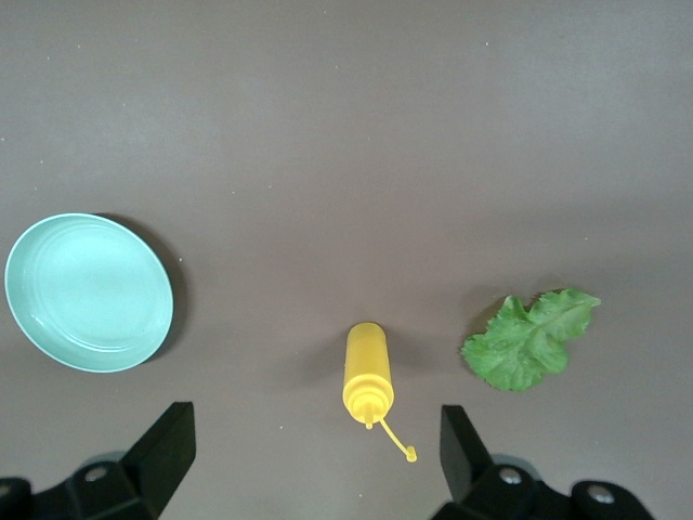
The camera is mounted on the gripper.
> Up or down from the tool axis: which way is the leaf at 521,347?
Down
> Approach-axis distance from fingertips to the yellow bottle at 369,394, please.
Roughly 20.2 cm
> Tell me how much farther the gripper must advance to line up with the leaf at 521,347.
Roughly 33.4 cm
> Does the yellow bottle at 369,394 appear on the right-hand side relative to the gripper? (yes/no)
Yes
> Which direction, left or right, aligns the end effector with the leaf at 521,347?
Right
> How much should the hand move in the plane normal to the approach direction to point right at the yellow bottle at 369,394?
Right by 3.1 cm / down by 8.3 cm
